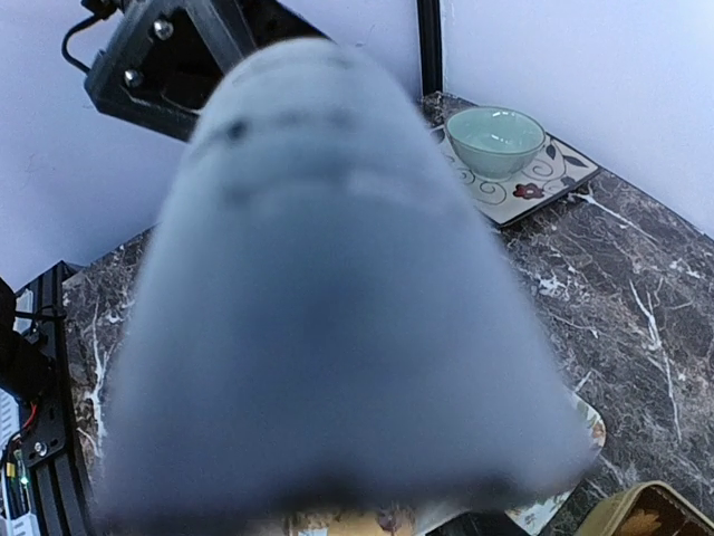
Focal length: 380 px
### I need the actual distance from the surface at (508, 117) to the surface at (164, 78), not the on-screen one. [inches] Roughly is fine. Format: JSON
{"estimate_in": 17}

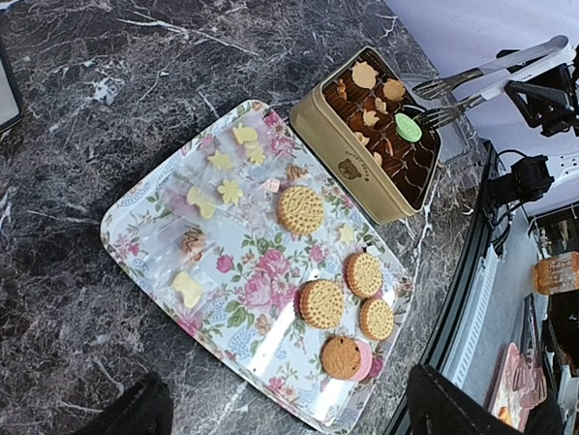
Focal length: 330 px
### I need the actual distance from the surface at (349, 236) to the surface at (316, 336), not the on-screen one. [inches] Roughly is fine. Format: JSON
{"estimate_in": 5}

